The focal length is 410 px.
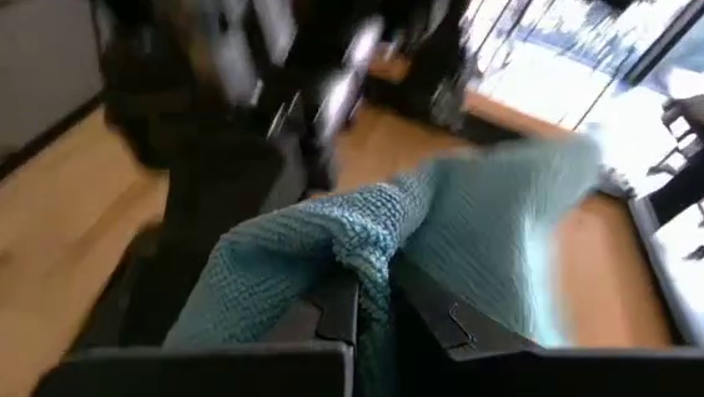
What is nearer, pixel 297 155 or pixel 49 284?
pixel 297 155

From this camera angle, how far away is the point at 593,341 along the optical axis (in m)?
0.453

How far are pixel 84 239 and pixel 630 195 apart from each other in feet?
2.487

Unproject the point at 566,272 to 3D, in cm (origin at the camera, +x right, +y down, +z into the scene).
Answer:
(26.9, 9.4, 51.6)

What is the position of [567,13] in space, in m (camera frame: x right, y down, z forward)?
(1.567, -1.351, 2.977)

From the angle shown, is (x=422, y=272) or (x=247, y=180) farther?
(x=247, y=180)

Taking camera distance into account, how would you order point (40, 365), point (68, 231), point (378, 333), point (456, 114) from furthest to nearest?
point (456, 114), point (68, 231), point (40, 365), point (378, 333)

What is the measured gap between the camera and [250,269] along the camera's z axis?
9.3 centimetres

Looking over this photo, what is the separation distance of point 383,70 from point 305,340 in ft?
2.212

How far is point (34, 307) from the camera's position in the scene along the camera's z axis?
0.311 meters

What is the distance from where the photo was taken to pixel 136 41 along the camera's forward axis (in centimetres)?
12.7

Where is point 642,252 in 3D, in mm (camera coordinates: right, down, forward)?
(415, 78, 588)

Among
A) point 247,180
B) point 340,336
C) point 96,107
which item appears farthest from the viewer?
point 96,107

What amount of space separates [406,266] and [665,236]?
2.247ft

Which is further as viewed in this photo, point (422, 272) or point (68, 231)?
point (68, 231)

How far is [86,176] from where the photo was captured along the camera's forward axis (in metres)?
0.410

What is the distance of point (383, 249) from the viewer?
0.089 metres

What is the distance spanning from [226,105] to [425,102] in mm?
568

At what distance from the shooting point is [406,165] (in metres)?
0.578

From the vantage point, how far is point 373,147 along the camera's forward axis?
0.583 meters

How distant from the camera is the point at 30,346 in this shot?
0.960 ft

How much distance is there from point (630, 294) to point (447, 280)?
0.550 m

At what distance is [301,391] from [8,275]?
404 mm
